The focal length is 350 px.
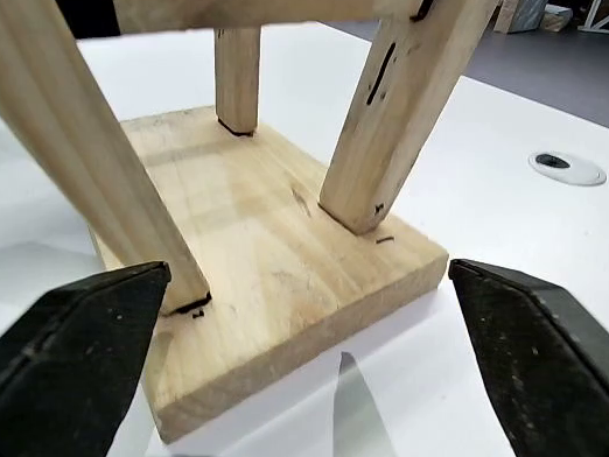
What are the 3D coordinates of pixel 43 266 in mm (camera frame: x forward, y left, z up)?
(193, 144, -21)

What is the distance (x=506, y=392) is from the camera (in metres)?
0.071

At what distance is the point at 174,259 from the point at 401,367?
105 mm

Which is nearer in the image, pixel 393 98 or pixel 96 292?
pixel 96 292

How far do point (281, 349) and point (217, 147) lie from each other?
0.178 meters

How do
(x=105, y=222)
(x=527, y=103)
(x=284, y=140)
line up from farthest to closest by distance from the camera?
1. (x=527, y=103)
2. (x=284, y=140)
3. (x=105, y=222)

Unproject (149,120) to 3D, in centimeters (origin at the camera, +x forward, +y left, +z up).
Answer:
(29.9, 12.8, 8.9)

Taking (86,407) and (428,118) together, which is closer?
(86,407)

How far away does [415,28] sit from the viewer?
135mm

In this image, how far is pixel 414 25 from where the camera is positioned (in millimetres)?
135

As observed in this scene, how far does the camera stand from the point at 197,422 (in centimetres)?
12.6

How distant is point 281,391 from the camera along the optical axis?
140 millimetres

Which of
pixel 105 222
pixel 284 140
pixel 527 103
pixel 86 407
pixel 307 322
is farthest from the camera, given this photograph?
pixel 527 103

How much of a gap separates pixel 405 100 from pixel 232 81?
158 mm

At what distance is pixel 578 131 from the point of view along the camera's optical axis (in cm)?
36.8

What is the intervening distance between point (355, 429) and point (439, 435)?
0.103ft

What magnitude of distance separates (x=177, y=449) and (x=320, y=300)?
0.251ft

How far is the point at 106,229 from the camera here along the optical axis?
0.101 m

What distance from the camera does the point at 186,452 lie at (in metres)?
0.121

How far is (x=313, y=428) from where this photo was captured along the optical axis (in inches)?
5.08

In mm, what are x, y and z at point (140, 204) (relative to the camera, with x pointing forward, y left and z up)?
(102, 47, 7)

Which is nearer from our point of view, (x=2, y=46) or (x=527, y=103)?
(x=2, y=46)

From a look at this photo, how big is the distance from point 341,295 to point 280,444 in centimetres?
6.2
